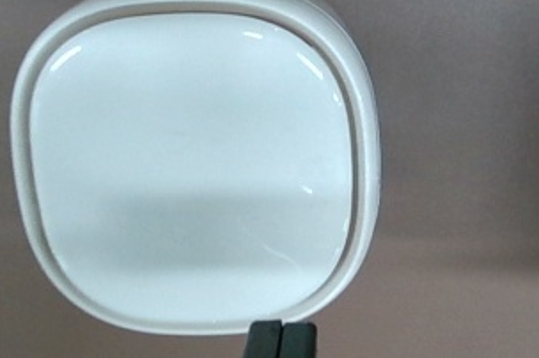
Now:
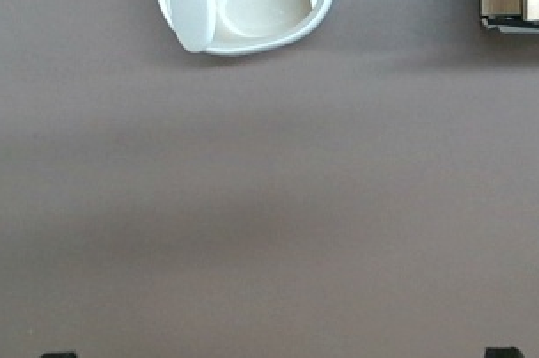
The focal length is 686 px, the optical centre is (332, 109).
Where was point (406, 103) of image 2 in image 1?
[453, 316]
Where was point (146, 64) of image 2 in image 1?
hidden
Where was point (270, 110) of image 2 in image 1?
hidden
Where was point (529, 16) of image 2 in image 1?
out of view
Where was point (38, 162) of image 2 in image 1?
out of view
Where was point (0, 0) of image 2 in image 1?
out of view
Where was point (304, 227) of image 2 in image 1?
out of view
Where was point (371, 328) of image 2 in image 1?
out of view
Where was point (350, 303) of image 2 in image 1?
out of view
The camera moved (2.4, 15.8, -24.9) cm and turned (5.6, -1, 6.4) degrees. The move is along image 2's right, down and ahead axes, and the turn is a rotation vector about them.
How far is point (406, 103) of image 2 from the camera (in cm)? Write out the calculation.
Same point in image 1: (453, 316)
Lens distortion: small
Corrected for the turn = (453, 316) rotated by (-5.6, 1, -6.4) degrees = (497, 376)
Parallax in y = 376 - 103 = 273 px
Pixels from centre = 376 - 109 = 267 px
Depth = (focal length · move down - pixels from centre · move ahead) / parallax = (686 · 15.8 - 267 · (-24.9)) / 273 = (10838.8 - (-6648.3)) / 273 = 17487.1 / 273 = 64.1 cm
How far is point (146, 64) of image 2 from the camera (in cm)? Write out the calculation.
Same point in image 1: hidden, so can't triangulate
Depth by eye ≈ 63.6 cm
